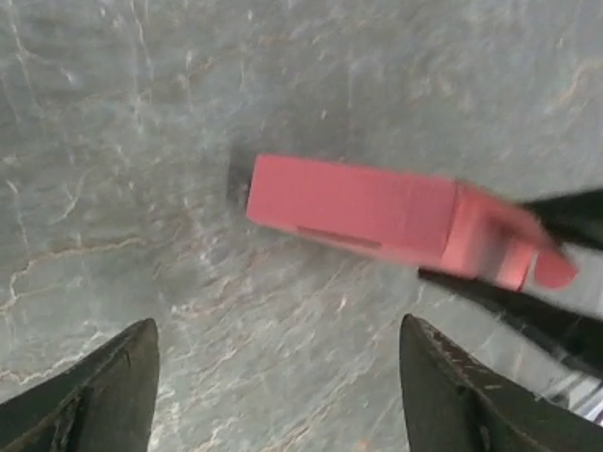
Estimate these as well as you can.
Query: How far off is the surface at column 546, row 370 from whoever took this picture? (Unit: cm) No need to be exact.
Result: 61
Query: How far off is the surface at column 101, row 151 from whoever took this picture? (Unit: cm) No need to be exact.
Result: 21
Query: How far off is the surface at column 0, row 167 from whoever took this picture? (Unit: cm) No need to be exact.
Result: 18
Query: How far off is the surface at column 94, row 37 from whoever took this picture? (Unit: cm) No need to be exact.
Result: 20
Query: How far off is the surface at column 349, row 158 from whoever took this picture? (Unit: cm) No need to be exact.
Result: 32
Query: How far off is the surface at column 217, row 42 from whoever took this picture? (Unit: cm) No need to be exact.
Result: 25
